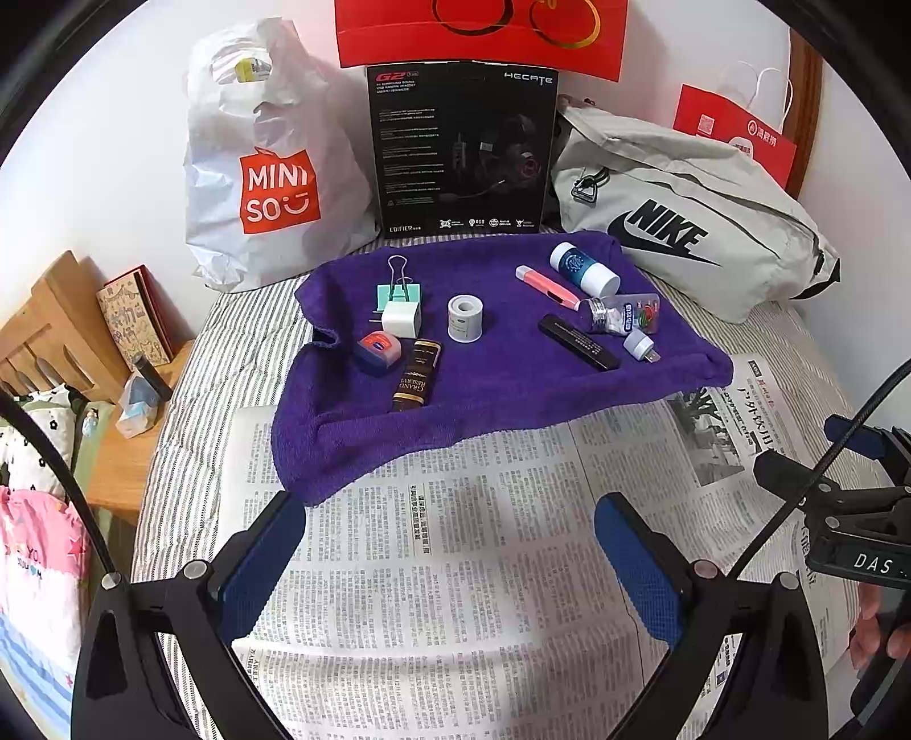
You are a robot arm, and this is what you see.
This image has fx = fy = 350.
**If a robot misplaced the black stick located at (578, 342) onto the green binder clip located at (398, 288)'s location, which direction in the image fixes it, left or right? Return JSON.**
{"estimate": "right"}

**Of the newspaper located at (456, 570) and the pink marker located at (544, 283), is the newspaper located at (456, 570) the one that isn't nearer the camera? Return JSON.**
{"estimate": "no"}

